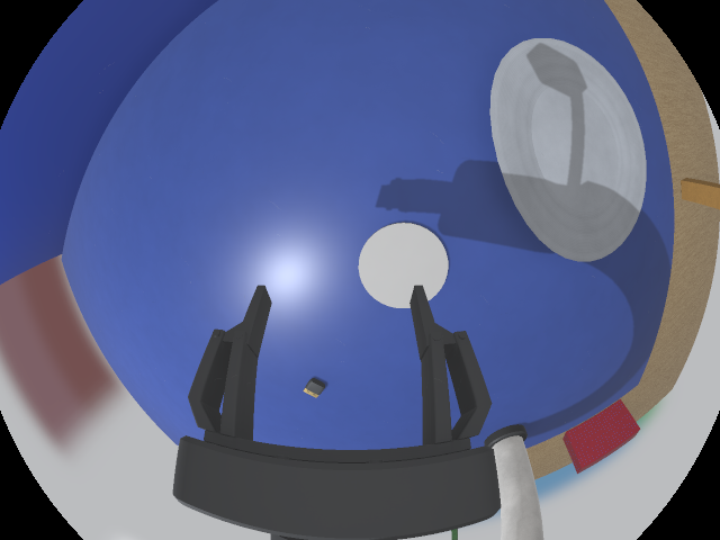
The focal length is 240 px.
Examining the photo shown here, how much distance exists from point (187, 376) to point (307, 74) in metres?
0.59

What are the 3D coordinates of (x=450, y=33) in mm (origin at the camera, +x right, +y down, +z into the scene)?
(97, -253, 154)

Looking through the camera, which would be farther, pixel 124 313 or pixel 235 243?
pixel 124 313

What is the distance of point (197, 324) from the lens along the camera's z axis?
1.094ft

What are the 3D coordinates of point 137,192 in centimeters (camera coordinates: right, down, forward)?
(-37.7, -13.1, 26.8)

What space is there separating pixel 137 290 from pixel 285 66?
48.4cm

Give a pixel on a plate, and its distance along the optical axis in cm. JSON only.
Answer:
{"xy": [567, 147], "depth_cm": 17.2}

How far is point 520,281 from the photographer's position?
0.24m

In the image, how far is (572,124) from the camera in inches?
6.28

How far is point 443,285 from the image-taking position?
0.25m

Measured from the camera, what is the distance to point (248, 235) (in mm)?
265

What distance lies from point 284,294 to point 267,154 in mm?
166

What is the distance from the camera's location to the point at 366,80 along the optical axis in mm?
190

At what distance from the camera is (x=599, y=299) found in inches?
8.80

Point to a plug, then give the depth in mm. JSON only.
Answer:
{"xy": [314, 387], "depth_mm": 321}

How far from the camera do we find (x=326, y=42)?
6.91 inches

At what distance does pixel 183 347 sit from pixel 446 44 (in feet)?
2.02

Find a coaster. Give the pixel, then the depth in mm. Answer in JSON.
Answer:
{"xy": [402, 263], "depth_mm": 246}

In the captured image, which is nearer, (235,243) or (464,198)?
(464,198)

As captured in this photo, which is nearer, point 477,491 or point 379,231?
point 477,491
